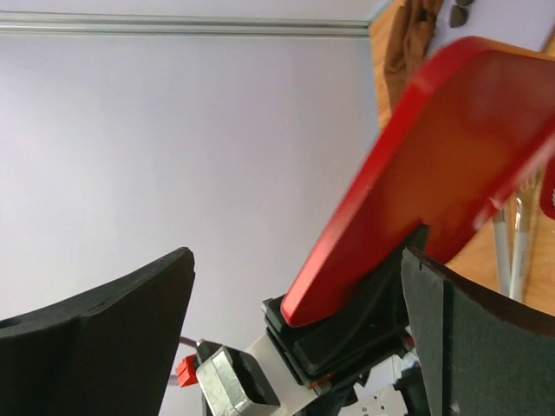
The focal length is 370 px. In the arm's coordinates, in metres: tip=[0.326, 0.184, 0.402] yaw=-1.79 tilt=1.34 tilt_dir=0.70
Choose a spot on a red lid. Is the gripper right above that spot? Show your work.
Red lid: at (495, 101)
Where the gripper would land: right of the image
Error right in the image ≈ -0.007 m
Error up in the image ≈ 0.061 m
Image right, in the arm's axes = (cos(yaw), sin(yaw)) = (cos(-1.79), sin(-1.79)) = (-0.217, -0.976)
Image up, in the arm's axes = (-sin(yaw), cos(yaw)) = (0.976, -0.217)
Move = error right × image right + error up × image up = -0.007 × (-0.217, -0.976) + 0.061 × (0.976, -0.217) = (0.061, -0.006) m
Goal = tip + move = (0.326, 0.184) + (0.061, -0.006) = (0.387, 0.178) m
Distance to move = √(0.061² + (-0.006)²) = 0.061 m
Lined up (within 0.02 m)? 0.061 ≥ 0.02, so no
